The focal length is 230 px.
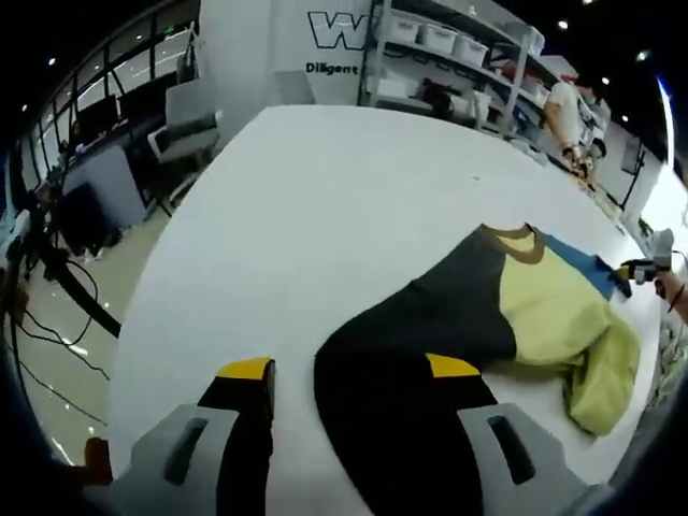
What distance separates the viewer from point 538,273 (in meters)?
0.21

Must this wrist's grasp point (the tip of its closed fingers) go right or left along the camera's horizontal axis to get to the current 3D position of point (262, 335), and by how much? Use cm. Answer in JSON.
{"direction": "left", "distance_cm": 5.7}

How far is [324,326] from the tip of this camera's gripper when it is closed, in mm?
35

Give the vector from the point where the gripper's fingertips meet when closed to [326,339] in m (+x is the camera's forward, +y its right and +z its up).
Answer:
(0.025, -0.013, -0.005)

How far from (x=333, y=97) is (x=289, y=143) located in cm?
215.1

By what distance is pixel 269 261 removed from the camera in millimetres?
191

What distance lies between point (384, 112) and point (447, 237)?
70.3 cm

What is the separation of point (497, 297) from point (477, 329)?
0.181 ft

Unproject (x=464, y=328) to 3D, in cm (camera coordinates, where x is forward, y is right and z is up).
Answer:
(15.2, 8.9, -5.4)

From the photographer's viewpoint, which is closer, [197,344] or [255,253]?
[197,344]

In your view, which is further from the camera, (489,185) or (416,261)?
(489,185)

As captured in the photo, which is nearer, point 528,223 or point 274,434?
point 274,434

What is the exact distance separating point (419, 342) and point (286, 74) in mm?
1884

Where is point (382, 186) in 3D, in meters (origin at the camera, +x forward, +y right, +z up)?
(0.297, 0.045, 0.097)

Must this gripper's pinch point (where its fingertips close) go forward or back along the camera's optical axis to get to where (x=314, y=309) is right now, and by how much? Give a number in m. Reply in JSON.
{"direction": "forward", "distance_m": 0.041}

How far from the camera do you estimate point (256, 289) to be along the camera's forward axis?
171 millimetres

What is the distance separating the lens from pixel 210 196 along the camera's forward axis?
25.5cm

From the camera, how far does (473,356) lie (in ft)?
0.42

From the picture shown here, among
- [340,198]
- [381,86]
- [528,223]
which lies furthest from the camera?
[381,86]

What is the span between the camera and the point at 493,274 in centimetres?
20.0

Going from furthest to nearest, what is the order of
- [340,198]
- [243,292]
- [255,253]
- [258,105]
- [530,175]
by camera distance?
[258,105]
[530,175]
[340,198]
[255,253]
[243,292]

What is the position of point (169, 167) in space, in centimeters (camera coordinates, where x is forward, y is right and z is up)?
(139.8, -154.9, 78.4)

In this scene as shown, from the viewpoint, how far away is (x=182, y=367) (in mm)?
117

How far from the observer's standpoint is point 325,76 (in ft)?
5.88

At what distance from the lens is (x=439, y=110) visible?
1621 millimetres

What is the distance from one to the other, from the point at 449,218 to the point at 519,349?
18.6cm

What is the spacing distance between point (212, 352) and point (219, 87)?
90.76 inches
